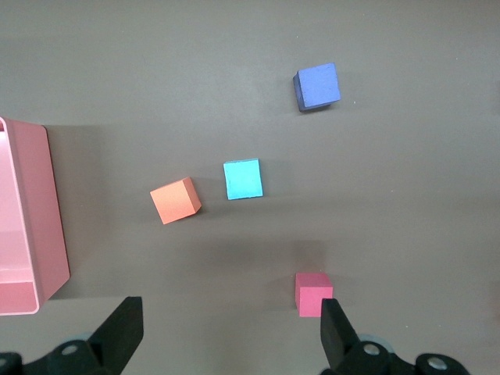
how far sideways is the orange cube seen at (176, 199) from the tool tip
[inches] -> 4.6 in left
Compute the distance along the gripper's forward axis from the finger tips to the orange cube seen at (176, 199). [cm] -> 34.2 cm
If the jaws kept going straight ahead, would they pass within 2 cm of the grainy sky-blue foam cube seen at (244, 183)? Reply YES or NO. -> NO
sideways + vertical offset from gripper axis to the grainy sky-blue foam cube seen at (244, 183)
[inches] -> 0.2 in left, 1.8 in up
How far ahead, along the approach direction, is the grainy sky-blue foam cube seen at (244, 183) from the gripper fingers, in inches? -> 13.4 in
